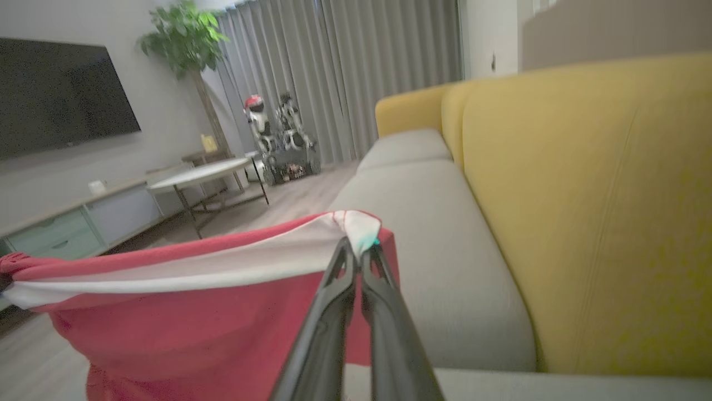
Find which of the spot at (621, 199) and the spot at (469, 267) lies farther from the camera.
I'd go with the spot at (469, 267).

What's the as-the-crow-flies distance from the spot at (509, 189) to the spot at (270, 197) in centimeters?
approx 248.8 cm

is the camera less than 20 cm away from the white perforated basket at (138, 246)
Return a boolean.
I can't find the white perforated basket in this picture.

